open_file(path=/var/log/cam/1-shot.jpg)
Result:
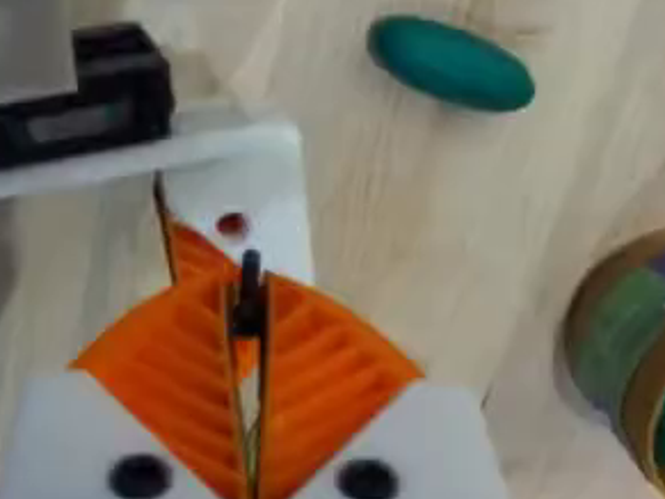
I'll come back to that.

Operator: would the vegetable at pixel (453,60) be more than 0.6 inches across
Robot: Yes
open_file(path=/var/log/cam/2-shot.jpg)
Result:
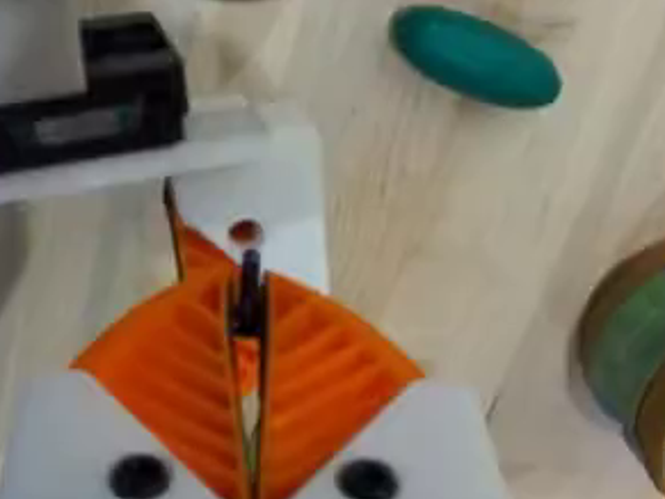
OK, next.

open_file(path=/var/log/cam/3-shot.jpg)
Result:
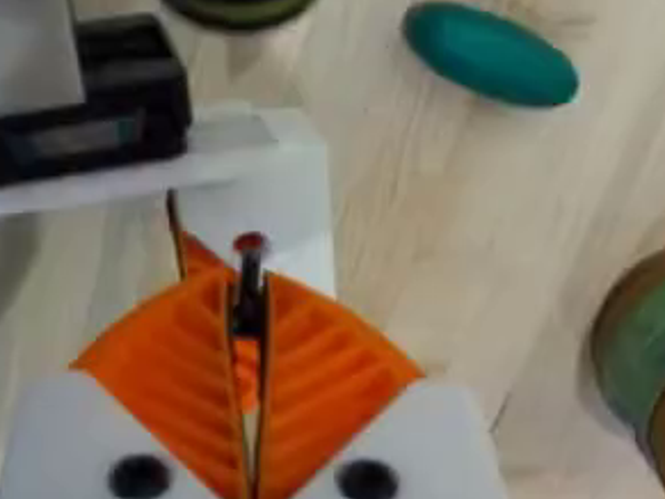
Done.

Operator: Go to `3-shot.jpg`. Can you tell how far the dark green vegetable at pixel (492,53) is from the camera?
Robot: ~14.6 inches
